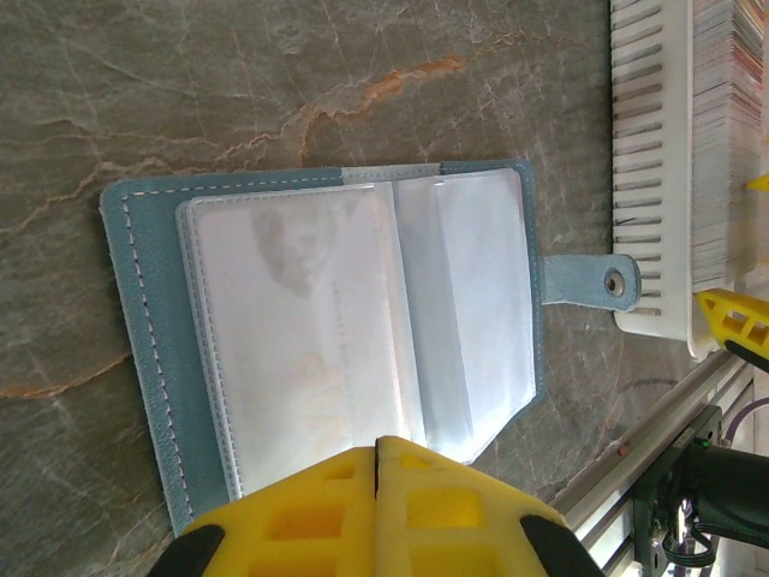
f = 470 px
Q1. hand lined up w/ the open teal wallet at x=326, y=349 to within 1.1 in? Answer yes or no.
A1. yes

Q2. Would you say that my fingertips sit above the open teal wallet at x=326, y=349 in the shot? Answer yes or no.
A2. no

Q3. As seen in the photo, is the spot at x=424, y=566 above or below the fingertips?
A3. below

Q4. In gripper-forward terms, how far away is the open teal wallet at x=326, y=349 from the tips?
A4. roughly 1.2 in

